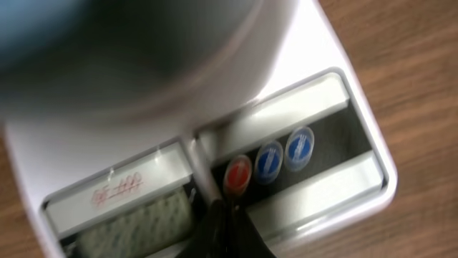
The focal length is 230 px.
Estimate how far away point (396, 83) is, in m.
0.116
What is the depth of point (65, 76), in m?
0.103
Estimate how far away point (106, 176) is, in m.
0.100
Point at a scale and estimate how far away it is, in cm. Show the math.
Position in the image: (122, 180)
Edges: (36, 233), (361, 89)
Apparent size = √((361 − 36)² + (233 − 89)²) = 355 px
Physical size ≈ 15.3 cm
Depth = focal length × physical size ÷ apparent size = 230 × 15.3 ÷ 355 = 9.9 cm
